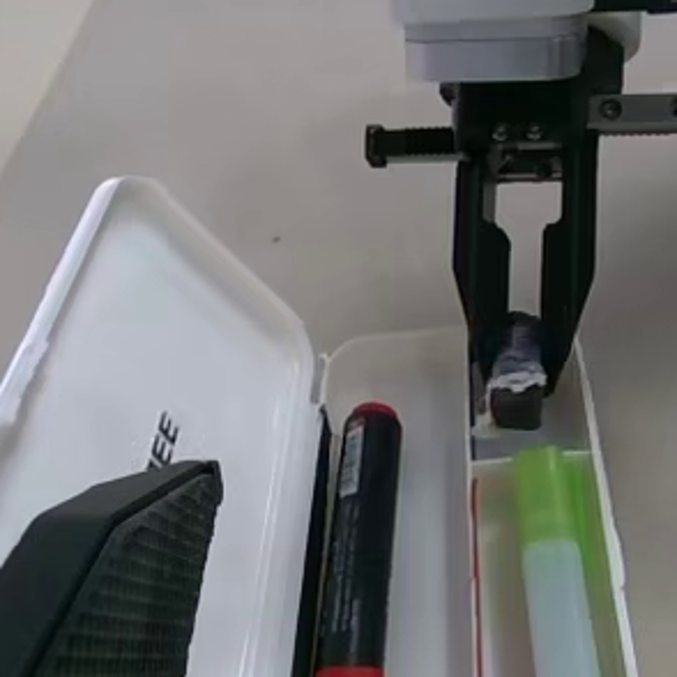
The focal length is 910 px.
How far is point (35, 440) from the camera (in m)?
0.172
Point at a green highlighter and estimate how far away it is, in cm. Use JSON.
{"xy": [551, 493], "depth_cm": 25.7}
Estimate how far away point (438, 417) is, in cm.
29.1
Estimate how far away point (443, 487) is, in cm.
27.2
